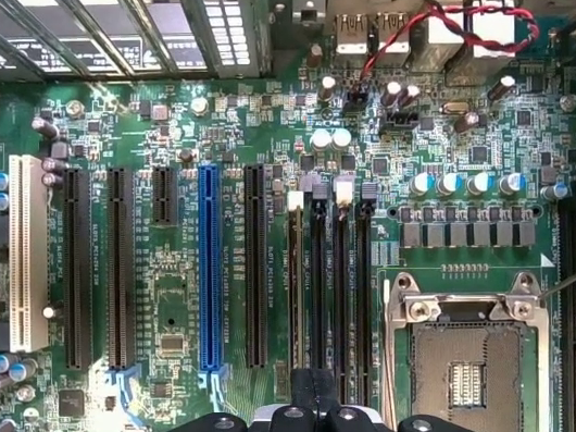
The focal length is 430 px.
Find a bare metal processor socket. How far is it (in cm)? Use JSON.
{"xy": [464, 370], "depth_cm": 19.3}
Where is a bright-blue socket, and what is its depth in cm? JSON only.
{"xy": [210, 267], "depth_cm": 18.8}
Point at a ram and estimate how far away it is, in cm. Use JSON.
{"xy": [295, 273], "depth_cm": 18.9}
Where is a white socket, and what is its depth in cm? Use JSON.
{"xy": [25, 256], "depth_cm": 18.2}
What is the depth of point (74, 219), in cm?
18.7
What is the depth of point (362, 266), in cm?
19.2
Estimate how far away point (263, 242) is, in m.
0.19
